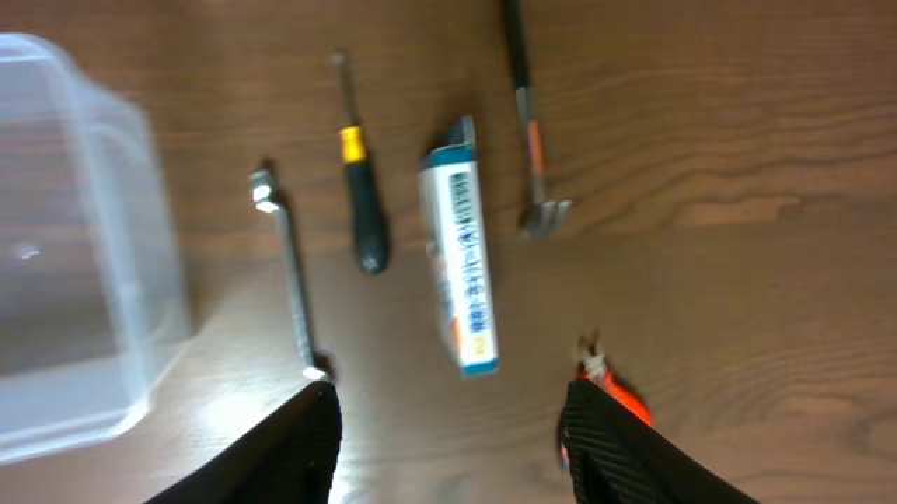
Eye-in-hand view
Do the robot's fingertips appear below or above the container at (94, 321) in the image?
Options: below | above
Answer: below
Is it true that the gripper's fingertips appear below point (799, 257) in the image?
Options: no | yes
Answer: yes
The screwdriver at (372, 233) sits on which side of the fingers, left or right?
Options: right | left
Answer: left
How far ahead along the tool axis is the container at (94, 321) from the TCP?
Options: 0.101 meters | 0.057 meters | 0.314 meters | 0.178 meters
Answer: 0.178 meters
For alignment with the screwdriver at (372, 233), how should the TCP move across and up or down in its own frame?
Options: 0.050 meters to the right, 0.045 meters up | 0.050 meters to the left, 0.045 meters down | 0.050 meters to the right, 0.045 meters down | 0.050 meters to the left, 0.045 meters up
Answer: 0.050 meters to the left, 0.045 meters down
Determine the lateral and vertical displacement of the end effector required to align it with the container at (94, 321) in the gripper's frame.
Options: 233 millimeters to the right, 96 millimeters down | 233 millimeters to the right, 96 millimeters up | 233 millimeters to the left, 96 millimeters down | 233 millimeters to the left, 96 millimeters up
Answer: 233 millimeters to the left, 96 millimeters down
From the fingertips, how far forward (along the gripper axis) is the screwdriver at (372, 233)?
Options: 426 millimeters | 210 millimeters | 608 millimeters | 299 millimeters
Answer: 210 millimeters
